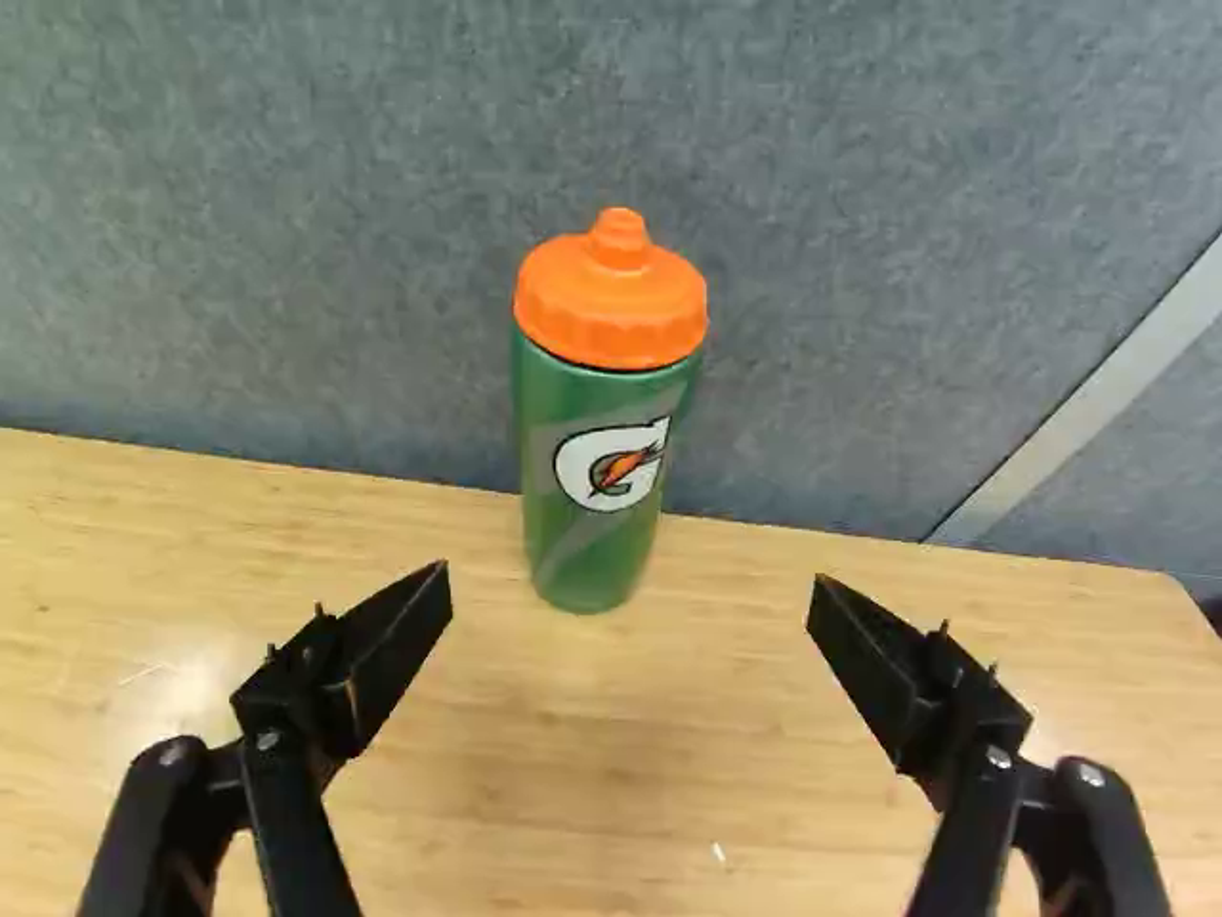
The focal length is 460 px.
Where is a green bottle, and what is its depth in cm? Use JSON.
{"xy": [608, 306], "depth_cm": 14.3}
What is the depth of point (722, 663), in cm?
27.8
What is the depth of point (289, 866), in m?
0.079
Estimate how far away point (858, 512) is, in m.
0.380
